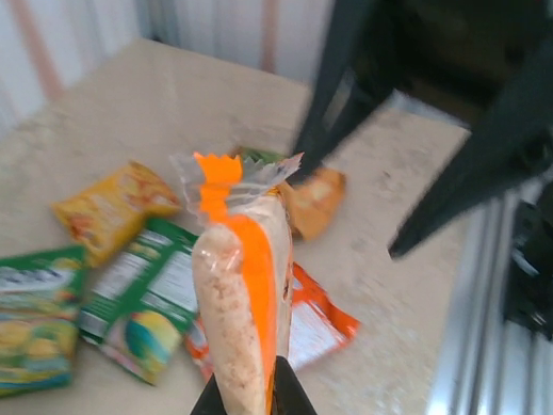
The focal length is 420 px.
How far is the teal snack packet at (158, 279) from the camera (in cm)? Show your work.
Real span ~ 16.6 cm
Edges: (111, 357), (188, 231)
Apparent span = sqrt((188 - 111)**2 + (357 - 231)**2) = 148 px
Depth = focal length * real span / apparent span = 420 * 16.6 / 148 = 47.1 cm
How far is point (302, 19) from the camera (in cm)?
75.6
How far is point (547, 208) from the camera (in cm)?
44.8
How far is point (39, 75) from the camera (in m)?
0.690
